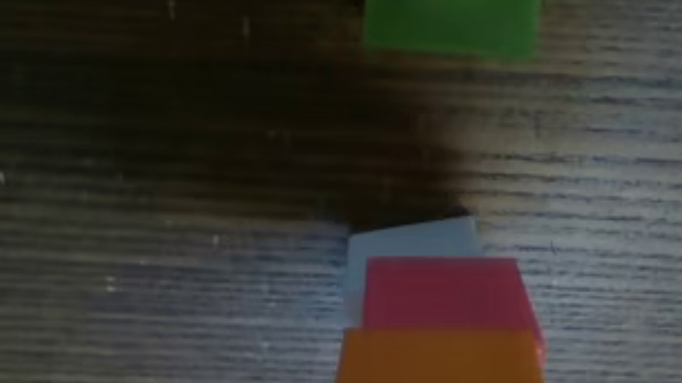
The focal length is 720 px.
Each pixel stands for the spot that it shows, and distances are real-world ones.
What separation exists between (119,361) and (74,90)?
5.9 centimetres

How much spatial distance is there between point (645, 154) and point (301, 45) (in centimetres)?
7.0

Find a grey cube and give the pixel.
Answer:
[404, 250]

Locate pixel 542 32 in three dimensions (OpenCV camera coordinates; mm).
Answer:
(37, -29, 132)

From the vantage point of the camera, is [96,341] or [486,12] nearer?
[486,12]

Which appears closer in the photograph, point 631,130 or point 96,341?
point 631,130

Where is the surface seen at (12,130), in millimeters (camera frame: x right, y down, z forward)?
(-60, -11, 144)

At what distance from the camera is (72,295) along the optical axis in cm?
15.5

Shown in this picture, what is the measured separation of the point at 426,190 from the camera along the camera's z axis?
0.144 m

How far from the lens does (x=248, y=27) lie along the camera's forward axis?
0.135 meters

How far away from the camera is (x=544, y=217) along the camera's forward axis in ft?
0.475

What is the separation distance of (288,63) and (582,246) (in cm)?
7.0

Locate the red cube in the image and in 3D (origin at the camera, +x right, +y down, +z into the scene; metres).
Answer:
[449,295], at (0.017, 0.016, 0.111)

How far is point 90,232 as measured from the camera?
150mm

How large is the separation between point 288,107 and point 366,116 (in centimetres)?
1.5

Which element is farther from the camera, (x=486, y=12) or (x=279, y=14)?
(x=279, y=14)

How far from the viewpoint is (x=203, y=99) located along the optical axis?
0.458ft

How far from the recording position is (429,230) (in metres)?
0.144

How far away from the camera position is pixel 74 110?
0.142 metres
